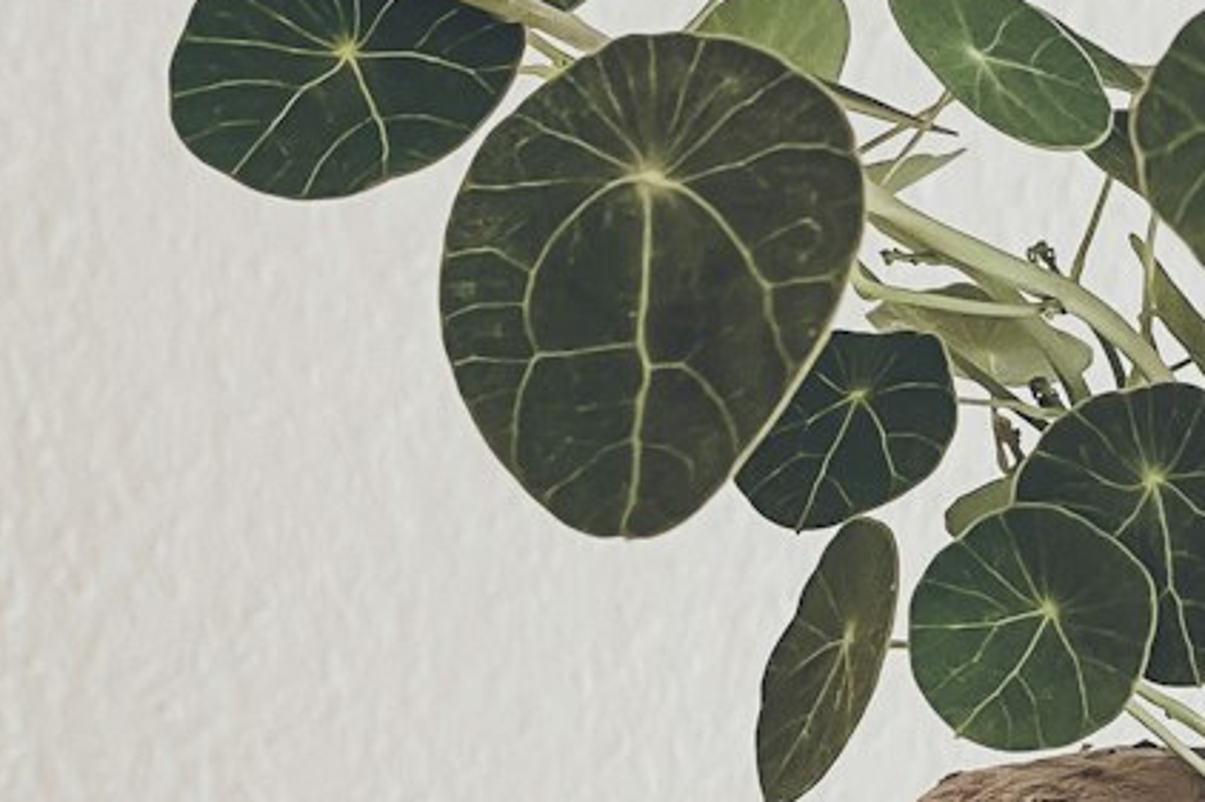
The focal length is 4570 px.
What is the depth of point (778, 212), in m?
0.43
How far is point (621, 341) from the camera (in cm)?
43.7
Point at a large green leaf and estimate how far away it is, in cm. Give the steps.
Pixel: (649, 275)
Opposite edges: (549, 509), (740, 41)
Span in the image = sqrt((740 - 549)**2 + (509 - 41)**2) = 505 px
Actual span ~ 4.9 cm
Depth = focal length * actual span / span in the image = 4570 * 4.9 / 505 = 44.3 cm
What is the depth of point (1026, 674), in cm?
49.7
